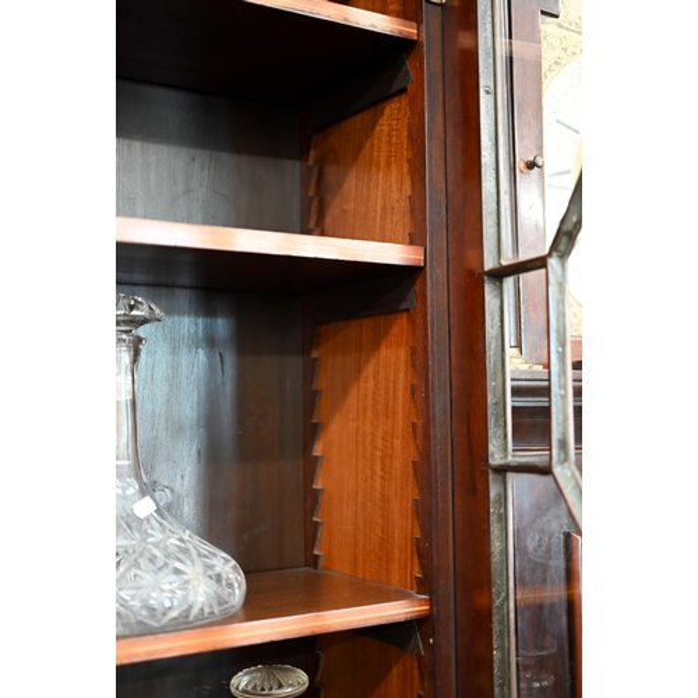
physical length of the cut glass decanter at (150, 531) - 27 centimeters
estimated depth of the lower wooden shelf at (284, 613) - 118 centimeters
viewer distance to the cut glass decanter at (150, 531) - 117 centimeters
